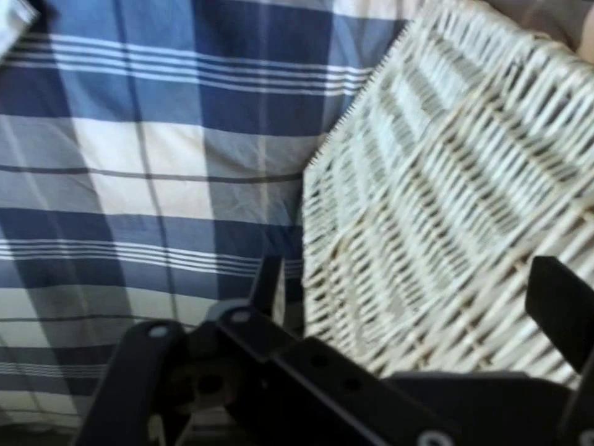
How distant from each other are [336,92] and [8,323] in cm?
72.4

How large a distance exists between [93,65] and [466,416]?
55.9 centimetres

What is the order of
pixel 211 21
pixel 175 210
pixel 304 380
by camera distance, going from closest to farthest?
1. pixel 304 380
2. pixel 211 21
3. pixel 175 210

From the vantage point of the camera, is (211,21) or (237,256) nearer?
(211,21)

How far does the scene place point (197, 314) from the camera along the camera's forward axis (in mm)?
828

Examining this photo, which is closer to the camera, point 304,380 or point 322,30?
point 304,380

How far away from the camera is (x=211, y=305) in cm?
80.9

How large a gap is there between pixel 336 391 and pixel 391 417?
0.041 feet

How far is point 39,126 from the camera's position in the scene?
22.80 inches

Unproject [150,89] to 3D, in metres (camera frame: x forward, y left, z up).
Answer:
(0.547, 0.173, 0.158)

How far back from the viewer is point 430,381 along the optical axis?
0.09 meters

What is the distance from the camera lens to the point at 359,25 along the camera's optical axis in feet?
1.64

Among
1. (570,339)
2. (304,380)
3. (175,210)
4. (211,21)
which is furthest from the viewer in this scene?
(175,210)

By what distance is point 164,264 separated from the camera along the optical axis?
0.75 meters

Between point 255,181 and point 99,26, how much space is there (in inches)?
10.10

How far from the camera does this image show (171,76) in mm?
536

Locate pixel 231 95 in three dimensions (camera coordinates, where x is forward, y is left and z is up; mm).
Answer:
(551, 78, 154)

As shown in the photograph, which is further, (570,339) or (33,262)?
(33,262)

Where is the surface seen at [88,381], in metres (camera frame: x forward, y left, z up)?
(0.980, 0.438, -0.334)

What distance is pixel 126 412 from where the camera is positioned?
0.09 meters

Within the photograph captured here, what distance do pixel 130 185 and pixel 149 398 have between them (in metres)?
0.59

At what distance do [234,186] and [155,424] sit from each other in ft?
1.85

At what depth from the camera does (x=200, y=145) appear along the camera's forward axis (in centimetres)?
59.8
